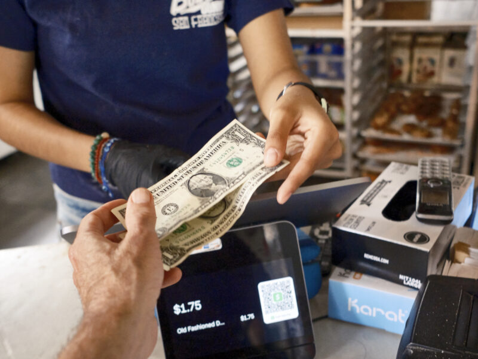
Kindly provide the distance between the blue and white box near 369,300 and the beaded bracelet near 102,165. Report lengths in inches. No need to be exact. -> 18 in
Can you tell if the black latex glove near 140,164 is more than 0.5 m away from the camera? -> Yes
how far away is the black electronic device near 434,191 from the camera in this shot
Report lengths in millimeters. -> 1017 mm
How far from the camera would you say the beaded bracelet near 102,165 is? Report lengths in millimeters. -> 1088 mm
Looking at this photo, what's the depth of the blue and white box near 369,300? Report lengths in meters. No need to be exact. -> 0.95 m
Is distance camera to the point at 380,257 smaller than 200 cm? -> Yes
